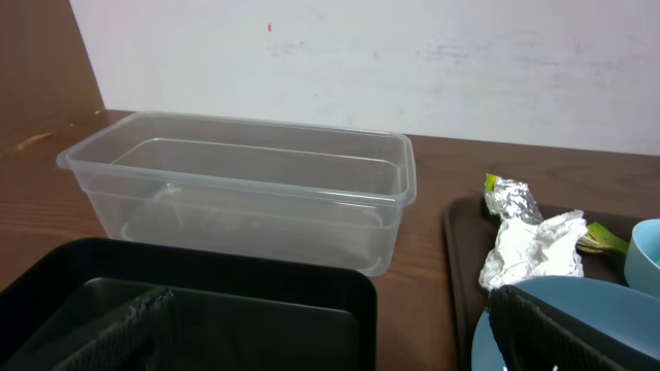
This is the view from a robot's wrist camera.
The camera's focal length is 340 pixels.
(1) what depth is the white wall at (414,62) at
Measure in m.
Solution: 0.547 m
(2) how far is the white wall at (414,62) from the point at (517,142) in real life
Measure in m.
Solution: 0.238 m
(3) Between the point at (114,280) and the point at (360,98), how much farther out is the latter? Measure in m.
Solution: 0.291 m
